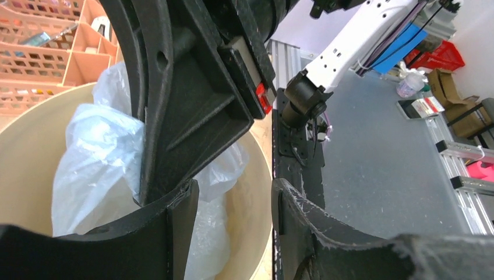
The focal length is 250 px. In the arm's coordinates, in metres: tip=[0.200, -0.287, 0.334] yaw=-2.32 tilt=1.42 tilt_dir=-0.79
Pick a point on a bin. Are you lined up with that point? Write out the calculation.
Bin: pixel (33, 135)
Where the gripper would land if it went straight down: (209, 239)
Gap right in the picture ≈ -0.166 m
Gap up in the picture ≈ 0.064 m
Picture right, in the arm's axes = (cos(yaw), sin(yaw)) = (cos(-2.32), sin(-2.32)) = (-0.681, -0.732)
Picture up, in the arm's axes = (-sin(yaw), cos(yaw)) = (0.732, -0.681)
Move = gap right × picture right + gap up × picture up = -0.166 × (-0.681, -0.732) + 0.064 × (0.732, -0.681) = (0.160, 0.078) m
Goal = tip + move = (0.200, -0.287) + (0.160, 0.078) = (0.360, -0.209) m
Distance to move = √(0.160² + 0.078²) = 0.178 m
Lined up (within 0.02 m)? 0.178 ≥ 0.02, so no
